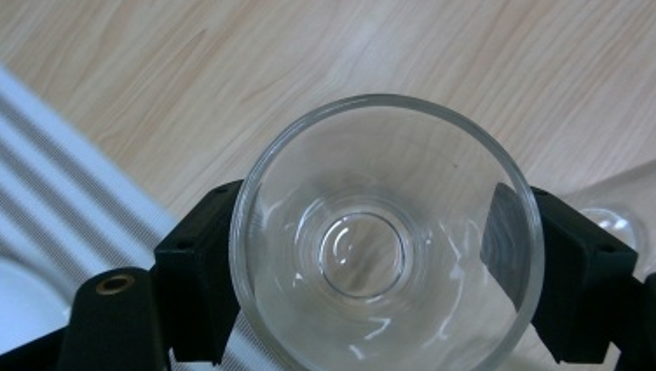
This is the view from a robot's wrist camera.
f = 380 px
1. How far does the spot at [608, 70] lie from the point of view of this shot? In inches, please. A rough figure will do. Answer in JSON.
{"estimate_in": 9}
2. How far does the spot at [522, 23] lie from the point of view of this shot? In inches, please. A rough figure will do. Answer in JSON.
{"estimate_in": 10}
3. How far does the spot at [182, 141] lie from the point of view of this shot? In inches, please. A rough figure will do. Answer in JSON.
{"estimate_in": 10}
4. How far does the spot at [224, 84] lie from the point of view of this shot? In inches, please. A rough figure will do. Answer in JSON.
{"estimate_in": 10}
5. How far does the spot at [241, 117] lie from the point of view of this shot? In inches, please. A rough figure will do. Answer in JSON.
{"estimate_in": 10}
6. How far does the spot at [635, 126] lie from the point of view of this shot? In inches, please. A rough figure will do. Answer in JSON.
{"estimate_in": 9}
